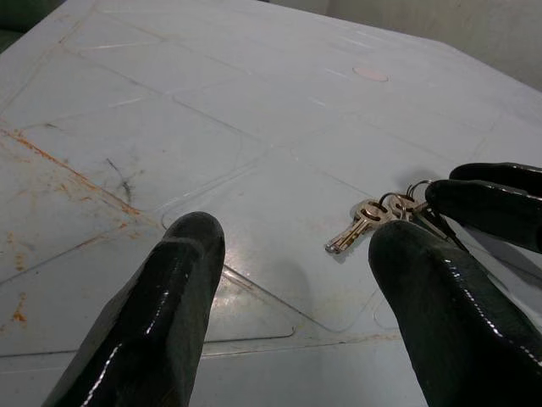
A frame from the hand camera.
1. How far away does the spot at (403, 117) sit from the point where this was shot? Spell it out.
Thirty-four centimetres.
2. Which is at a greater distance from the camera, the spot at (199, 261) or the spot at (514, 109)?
The spot at (514, 109).
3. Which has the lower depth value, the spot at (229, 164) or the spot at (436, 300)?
The spot at (436, 300).
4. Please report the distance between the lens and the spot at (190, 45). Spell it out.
Thirty-eight centimetres.
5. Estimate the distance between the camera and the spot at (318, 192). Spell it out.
Twenty-one centimetres.
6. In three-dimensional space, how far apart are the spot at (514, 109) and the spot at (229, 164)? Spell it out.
Forty-five centimetres.
